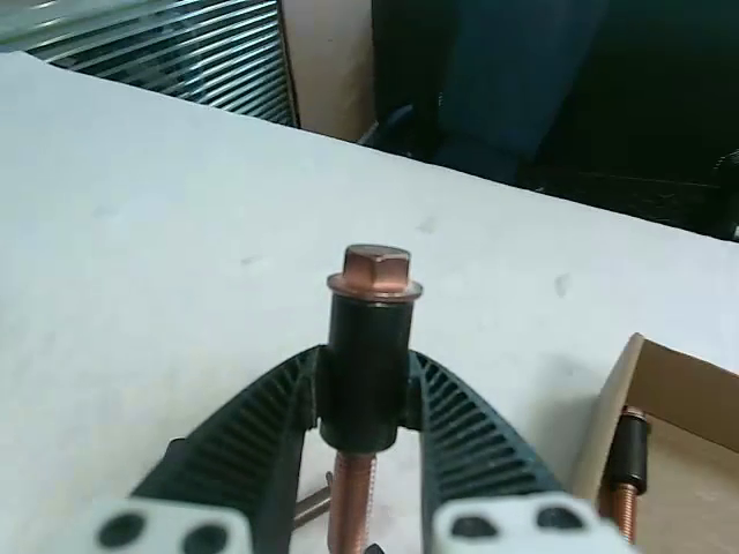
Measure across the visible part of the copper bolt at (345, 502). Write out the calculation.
Real size ≈ 1.0 cm
Endpoints: (330, 501), (369, 506)
Size in pixels = √((369 − 330)² + (506 − 501)²) = 39 px
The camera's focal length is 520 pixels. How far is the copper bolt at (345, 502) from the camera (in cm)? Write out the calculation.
Depth = focal length × real size ÷ size in pixels = 520 × 1.0 ÷ 39 = 13.3 cm
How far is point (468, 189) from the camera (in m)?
0.492
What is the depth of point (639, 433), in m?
0.264
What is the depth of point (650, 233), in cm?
44.7
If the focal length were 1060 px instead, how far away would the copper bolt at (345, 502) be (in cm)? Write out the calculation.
Depth = focal length × real size ÷ size in pixels = 1060 × 1.0 ÷ 39 = 27.2 cm
